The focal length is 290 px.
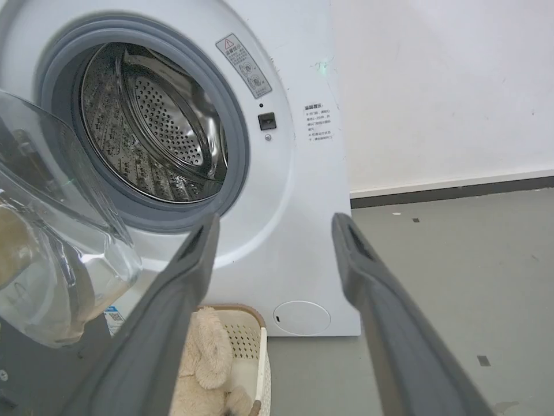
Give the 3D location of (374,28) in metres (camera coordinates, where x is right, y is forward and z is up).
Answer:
(0.248, 0.714, 0.458)

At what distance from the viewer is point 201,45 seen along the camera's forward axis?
0.341m

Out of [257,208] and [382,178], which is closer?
[257,208]

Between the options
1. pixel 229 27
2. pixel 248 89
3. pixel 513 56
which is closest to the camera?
pixel 229 27

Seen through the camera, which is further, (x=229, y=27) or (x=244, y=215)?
(x=244, y=215)

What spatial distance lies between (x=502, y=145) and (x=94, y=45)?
3.332 ft

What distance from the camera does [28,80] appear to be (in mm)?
391

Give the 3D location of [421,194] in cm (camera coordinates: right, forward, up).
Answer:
(47.2, 93.7, 4.4)

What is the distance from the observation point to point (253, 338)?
522mm

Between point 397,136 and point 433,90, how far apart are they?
148 mm

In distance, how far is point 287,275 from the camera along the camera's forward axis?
19.71 inches

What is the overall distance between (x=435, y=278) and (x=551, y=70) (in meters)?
0.627

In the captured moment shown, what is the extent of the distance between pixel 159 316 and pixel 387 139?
899mm

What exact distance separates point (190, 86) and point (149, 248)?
43.2 centimetres

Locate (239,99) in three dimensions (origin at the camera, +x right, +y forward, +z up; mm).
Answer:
(-49, 369, 142)

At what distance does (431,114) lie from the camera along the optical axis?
0.808 m

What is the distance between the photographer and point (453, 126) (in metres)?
0.816

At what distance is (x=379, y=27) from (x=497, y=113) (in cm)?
41.2

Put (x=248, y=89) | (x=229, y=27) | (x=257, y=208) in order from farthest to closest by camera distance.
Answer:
1. (x=257, y=208)
2. (x=248, y=89)
3. (x=229, y=27)

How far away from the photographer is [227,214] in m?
0.472

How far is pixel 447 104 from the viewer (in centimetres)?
78.9

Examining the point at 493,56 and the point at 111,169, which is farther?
the point at 493,56

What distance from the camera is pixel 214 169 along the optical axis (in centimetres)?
84.8
